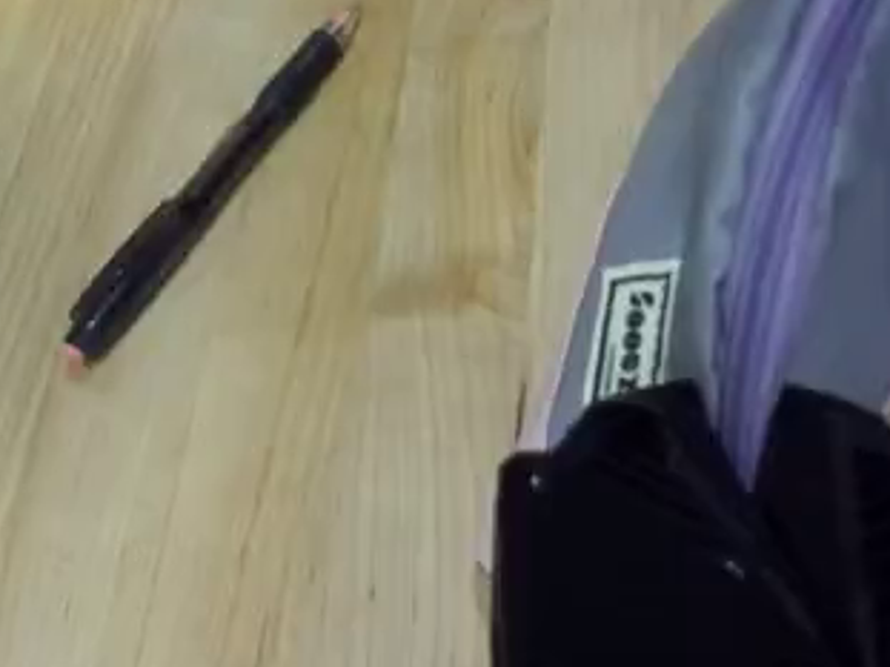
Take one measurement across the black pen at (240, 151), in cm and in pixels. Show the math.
Physical size: about 14.5 cm
Edge pixels: (66, 356), (358, 14)
Size in the image = sqrt((358 - 66)^2 + (356 - 14)^2) = 450 px
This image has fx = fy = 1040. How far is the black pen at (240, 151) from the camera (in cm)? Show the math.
Depth = focal length * physical size / size in the image = 1040 * 14.5 / 450 = 33.5 cm
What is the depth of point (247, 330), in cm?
30.2
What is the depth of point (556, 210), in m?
0.309
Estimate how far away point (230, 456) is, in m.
0.286
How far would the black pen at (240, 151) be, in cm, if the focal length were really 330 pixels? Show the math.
Depth = focal length * physical size / size in the image = 330 * 14.5 / 450 = 10.6 cm
